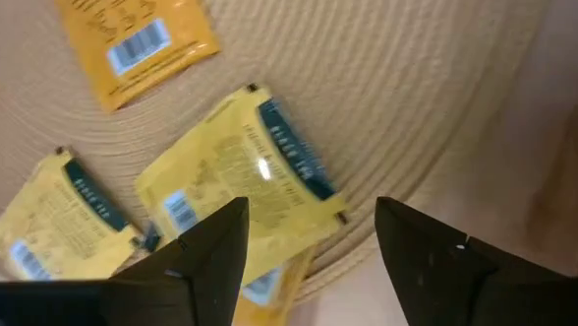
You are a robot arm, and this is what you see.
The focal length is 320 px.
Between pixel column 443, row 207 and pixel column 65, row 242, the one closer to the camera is pixel column 443, row 207.
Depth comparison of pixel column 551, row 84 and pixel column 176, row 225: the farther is pixel column 176, row 225.
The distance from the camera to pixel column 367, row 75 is 12 cm.
